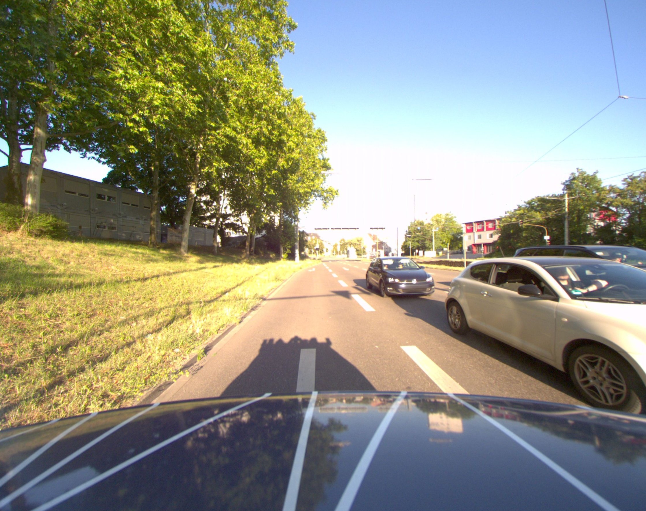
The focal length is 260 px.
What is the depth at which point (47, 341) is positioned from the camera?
4238 millimetres

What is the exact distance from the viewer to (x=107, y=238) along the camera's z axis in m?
24.4

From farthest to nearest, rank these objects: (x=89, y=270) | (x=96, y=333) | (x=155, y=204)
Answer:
1. (x=155, y=204)
2. (x=89, y=270)
3. (x=96, y=333)

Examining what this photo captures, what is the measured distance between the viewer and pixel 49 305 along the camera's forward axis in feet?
18.2

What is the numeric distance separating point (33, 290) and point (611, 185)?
57.7 m

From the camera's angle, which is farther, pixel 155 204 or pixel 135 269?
pixel 155 204

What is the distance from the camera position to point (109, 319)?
5.68 metres

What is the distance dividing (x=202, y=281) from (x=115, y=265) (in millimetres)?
3591

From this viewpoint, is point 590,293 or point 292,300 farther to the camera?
point 292,300

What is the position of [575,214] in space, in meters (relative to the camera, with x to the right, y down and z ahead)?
(45.45, -7.34, 49.06)

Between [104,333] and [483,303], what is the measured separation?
22.5ft

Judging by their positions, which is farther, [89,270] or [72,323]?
[89,270]

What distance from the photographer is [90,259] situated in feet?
35.1

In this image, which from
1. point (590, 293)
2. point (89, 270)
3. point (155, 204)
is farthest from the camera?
point (155, 204)

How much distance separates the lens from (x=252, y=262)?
94.3ft

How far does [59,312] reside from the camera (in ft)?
17.5

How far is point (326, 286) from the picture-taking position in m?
14.4

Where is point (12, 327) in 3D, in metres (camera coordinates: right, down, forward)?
(-5.33, 1.23, 4.33)

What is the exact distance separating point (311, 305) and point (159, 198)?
31.1 meters

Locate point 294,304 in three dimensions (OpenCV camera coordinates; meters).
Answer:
(-1.01, 1.73, 9.24)

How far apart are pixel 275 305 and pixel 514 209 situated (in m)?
70.3

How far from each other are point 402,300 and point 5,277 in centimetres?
1116

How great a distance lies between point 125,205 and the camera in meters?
27.5
